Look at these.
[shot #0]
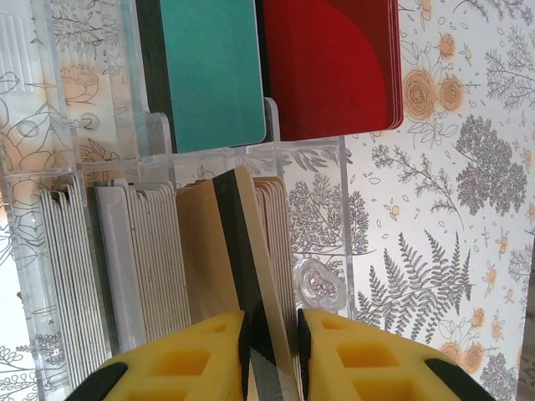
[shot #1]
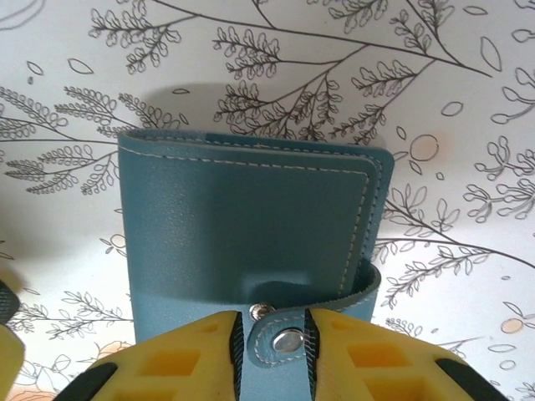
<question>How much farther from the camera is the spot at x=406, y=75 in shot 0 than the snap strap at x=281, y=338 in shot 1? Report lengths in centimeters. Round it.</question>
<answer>15 centimeters</answer>
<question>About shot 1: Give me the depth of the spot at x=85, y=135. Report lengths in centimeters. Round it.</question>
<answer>~10 centimeters</answer>
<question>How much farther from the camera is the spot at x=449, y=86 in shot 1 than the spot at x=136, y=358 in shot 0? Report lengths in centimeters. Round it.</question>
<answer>3 centimeters</answer>
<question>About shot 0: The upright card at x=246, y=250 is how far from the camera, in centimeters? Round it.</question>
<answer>~8 centimeters</answer>
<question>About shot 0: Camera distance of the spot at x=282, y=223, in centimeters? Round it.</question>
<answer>~10 centimeters</answer>
